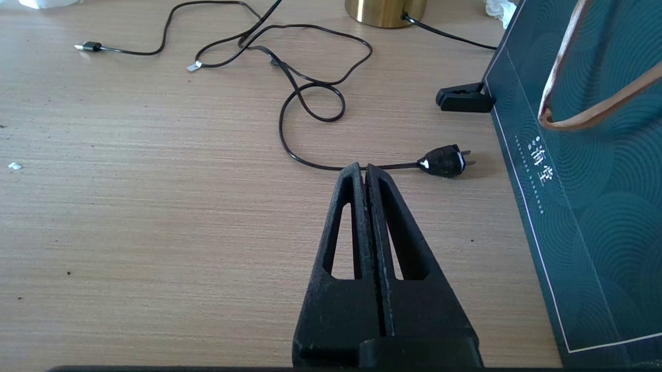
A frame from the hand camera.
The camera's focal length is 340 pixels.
Checking the spot at pixel (520,336) against the spot at pixel (173,139), the one with less depth is the spot at pixel (520,336).
Of the two, the wooden table at pixel (127,206) and the dark green bag at pixel (603,206), the one nearest the camera is the dark green bag.
Seen from the camera, the black plug at pixel (444,160) lies at a depth of 36 cm.
Straight-line distance, the dark green bag at pixel (603,206) to the black plug at pixel (444,160): 15 cm.
Along the camera's viewing axis, the spot at pixel (126,13) is 51 cm out.
